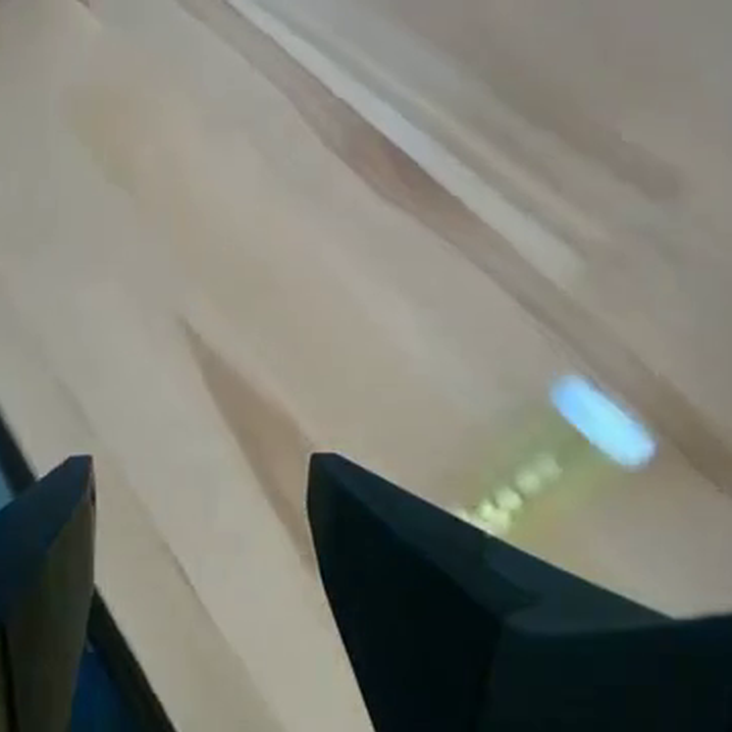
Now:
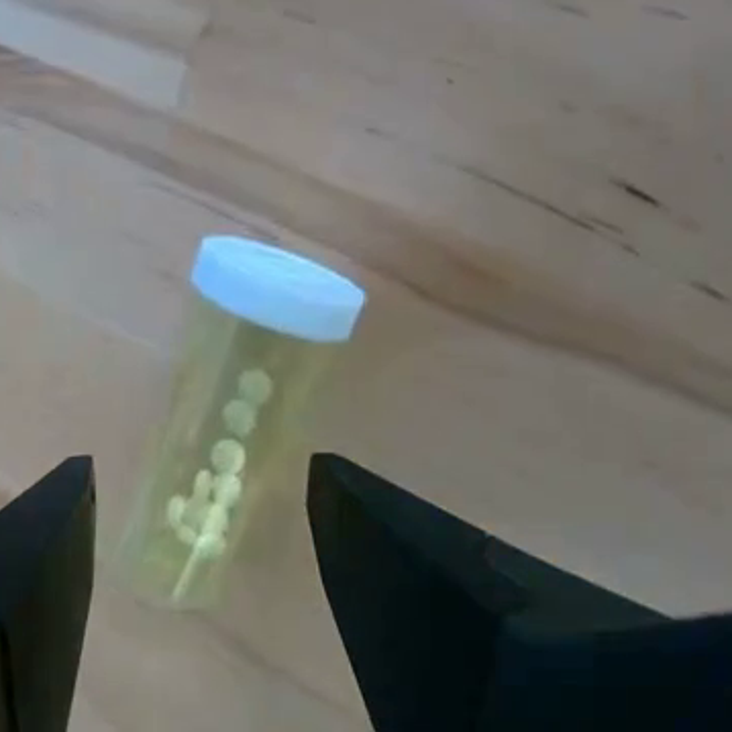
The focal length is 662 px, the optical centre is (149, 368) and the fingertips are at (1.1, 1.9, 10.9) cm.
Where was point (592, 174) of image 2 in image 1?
out of view
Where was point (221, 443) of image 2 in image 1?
[506, 489]
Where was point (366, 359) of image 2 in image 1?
[642, 485]
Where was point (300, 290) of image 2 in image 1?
[615, 429]
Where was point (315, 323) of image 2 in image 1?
[617, 449]
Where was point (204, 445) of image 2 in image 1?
[493, 485]
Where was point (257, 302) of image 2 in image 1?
[584, 425]
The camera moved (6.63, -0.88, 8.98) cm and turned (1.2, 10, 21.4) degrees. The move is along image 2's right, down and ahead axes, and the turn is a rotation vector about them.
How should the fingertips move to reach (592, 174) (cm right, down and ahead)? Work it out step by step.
Same point in image 1: out of view, so can't triangulate
Depth: about 9.2 cm
Right of the camera = (x - centre x) * depth / focal length = (592 - 149) * 9.2 / 662 = 6.2 cm
Down from the camera = (y - centre y) * depth / focal length = (174 - 368) * 9.2 / 662 = -2.7 cm
From the fingertips = (right, down, depth) - fingertips = (6.2, -2.7, 9.2) - (1.1, 1.9, 10.9) = (5.1, -4.6, -1.7) cm
Is that point where the fingertips would close? no
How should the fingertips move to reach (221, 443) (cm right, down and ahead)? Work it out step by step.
Same point in image 1: (506, 489)
Lens distortion: small
Without the rotation = (506, 489) rotated by (-1.2, -10, -21.4) degrees = (391, 385)
Shift in x = 391 - 221 = 170 px
Pixels from centre = 391 - 149 = 242 px
Depth = (focal length * move right - pixels from centre * move ahead) / shift = (662 * 6.63 - 242 * 8.98) / 170 = (4389.06 - 2173.16) / 170 = 2215.9 / 170 = 13.0 cm
Right of the camera = (x - centre x) * depth / focal length = (221 - 149) * 13.0 / 662 = 1.4 cm
Down from the camera = (y - centre y) * depth / focal length = (443 - 368) * 13.0 / 662 = 1.5 cm
From the fingertips = (right, down, depth) - fingertips = (1.4, 1.5, 13.0) - (1.1, 1.9, 10.9) = (0.3, -0.4, 2.1) cm
Is that point where the fingertips would close? no
